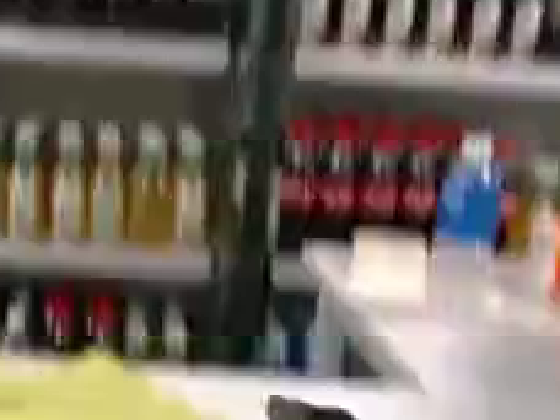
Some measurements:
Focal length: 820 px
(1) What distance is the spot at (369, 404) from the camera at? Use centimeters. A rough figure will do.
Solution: approximately 56cm
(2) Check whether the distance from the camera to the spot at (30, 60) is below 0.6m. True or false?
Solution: false
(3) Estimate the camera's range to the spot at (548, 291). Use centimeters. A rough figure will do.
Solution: approximately 85cm
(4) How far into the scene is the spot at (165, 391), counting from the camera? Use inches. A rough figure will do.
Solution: approximately 21in
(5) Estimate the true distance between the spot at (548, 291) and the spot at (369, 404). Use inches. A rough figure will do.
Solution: approximately 14in
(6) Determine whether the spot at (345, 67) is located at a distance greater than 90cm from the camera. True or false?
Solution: true
